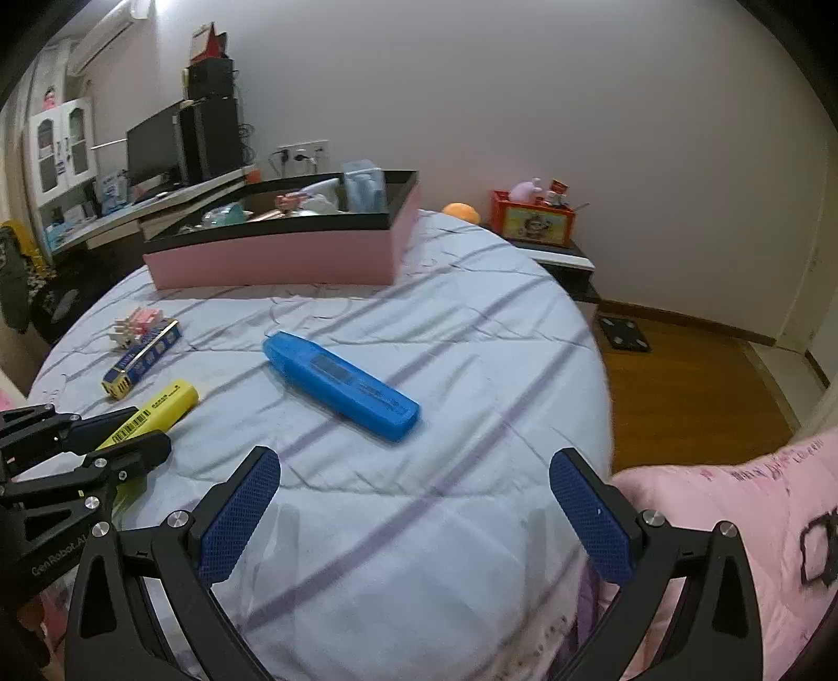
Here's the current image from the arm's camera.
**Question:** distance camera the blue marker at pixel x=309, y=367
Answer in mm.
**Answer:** 158 millimetres

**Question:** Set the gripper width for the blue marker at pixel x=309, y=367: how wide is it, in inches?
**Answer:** 0.9 inches

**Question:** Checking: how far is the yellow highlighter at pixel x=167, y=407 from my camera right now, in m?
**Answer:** 0.137 metres

